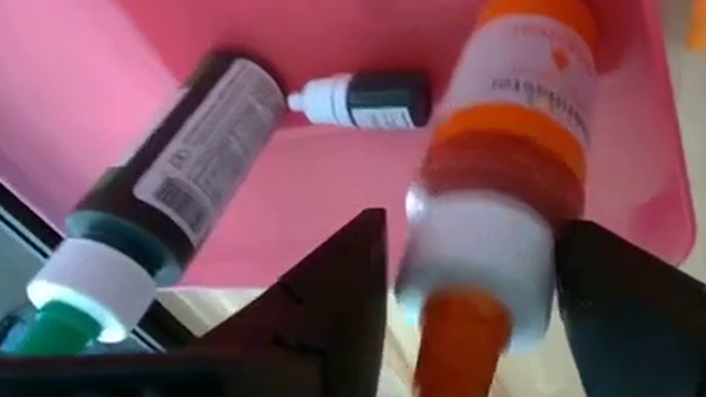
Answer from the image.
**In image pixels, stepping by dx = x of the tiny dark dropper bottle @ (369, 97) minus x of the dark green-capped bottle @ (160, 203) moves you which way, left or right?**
right

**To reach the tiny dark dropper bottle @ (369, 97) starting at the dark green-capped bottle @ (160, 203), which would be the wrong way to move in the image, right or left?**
left

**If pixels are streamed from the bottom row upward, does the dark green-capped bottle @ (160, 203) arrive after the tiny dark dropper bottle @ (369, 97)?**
no

